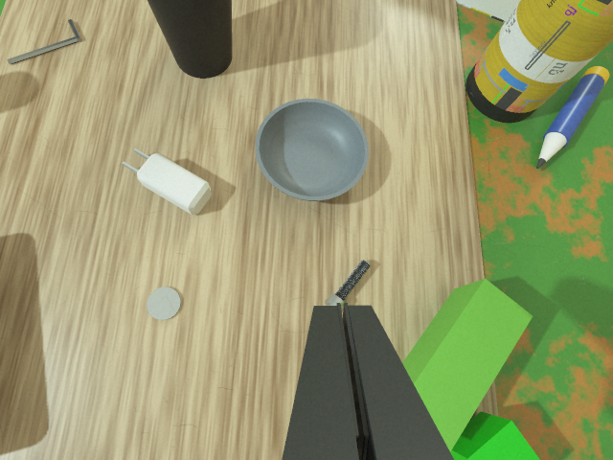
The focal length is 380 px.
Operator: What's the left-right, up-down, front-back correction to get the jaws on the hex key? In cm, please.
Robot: left by 21.2cm, up by 6.0cm and forward by 26.0cm
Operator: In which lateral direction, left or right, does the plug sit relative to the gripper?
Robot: left
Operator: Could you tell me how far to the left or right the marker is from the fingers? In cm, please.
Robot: right by 21.1cm
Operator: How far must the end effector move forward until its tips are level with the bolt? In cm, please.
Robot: approximately 13.8cm
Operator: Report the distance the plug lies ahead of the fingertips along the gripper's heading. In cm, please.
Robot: approximately 17.0cm
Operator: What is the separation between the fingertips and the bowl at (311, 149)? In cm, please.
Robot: approximately 21.4cm
